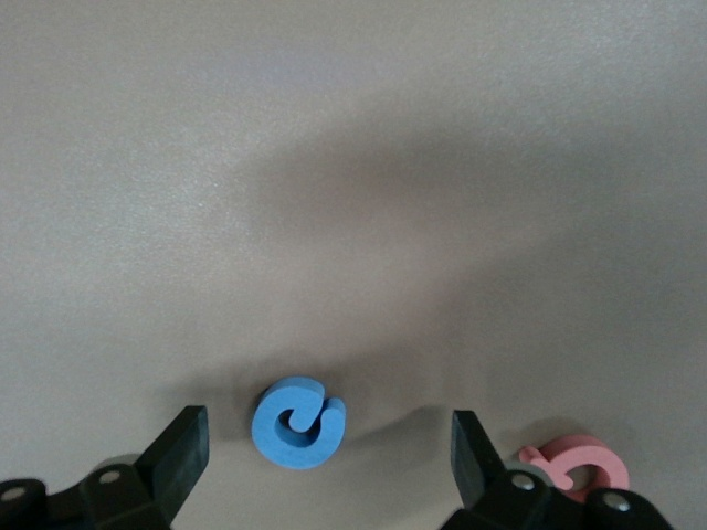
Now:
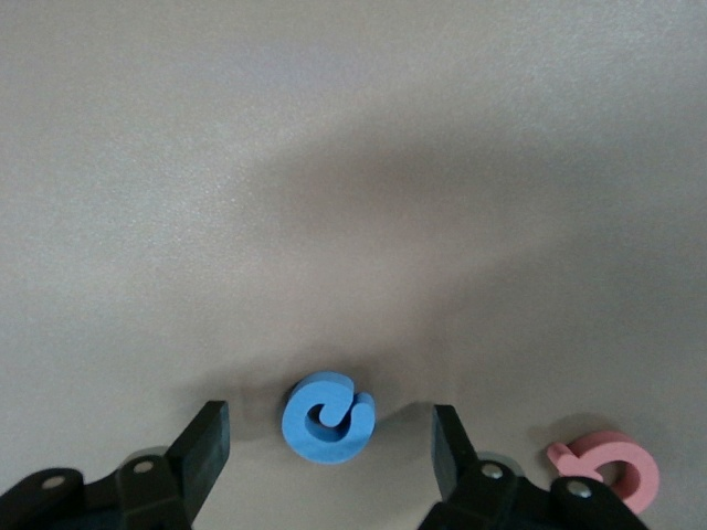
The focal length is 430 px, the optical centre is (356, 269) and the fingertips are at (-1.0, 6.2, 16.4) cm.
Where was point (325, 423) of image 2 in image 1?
[295, 429]
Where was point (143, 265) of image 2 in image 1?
[110, 270]
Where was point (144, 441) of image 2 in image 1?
[115, 447]
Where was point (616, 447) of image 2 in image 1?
[587, 451]
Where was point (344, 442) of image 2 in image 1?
[314, 447]
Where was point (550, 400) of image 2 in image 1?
[522, 403]
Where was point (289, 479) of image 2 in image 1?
[261, 484]
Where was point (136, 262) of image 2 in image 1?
[103, 267]
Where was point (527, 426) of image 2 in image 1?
[499, 430]
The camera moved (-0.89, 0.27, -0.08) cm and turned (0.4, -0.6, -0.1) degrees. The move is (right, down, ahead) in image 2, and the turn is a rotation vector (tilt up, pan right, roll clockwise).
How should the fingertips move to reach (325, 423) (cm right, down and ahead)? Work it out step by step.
In image 1: (295, 429)
Lens distortion: small
With the camera's turn undone = (295, 429) rotated by (-0.4, 0.6, 0.1) degrees = (299, 432)
Shift in x = 299 − 325 = -26 px
Pixels from centre = 299 − 356 = -57 px
Depth = (focal length × move right − pixels from centre × move ahead) ÷ shift = (430 × (-0.89) − (-57) × (-0.08)) ÷ (-26) = (-382.7 − 4.56) ÷ (-26) = -387.26 ÷ (-26) = 14.9 cm
Right of the camera = (x − centre x) × depth ÷ focal length = (325 − 356) × 14.9 ÷ 430 = -1.1 cm
Down from the camera = (y − centre y) × depth ÷ focal length = (423 − 269) × 14.9 ÷ 430 = 5.3 cm
From the fingertips = (right, down, depth) − fingertips = (-1.1, 5.3, 14.9) − (-1.0, 6.2, 16.4) = (-0.1, -0.9, -1.5) cm
Would closing now pinch that exact spot? yes
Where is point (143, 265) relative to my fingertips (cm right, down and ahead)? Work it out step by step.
In image 1: (110, 270)
Lens distortion: small
With the camera's turn undone = (110, 270) rotated by (-0.4, 0.6, 0.1) degrees = (116, 273)
Shift in x = 116 − 143 = -27 px
Pixels from centre = 116 − 356 = -240 px
Depth = (focal length × move right − pixels from centre × move ahead) ÷ shift = (430 × (-0.89) − (-240) × (-0.08)) ÷ (-27) = (-382.7 − 19.2) ÷ (-27) = -401.9 ÷ (-27) = 14.9 cm
Right of the camera = (x − centre x) × depth ÷ focal length = (143 − 356) × 14.9 ÷ 430 = -7.4 cm
Down from the camera = (y − centre y) × depth ÷ focal length = (265 − 269) × 14.9 ÷ 430 = -0.1 cm
From the fingertips = (right, down, depth) − fingertips = (-7.4, -0.1, 14.9) − (-1.0, 6.2, 16.4) = (-6.4, -6.3, -1.5) cm
Would closing now pinch that exact spot? no
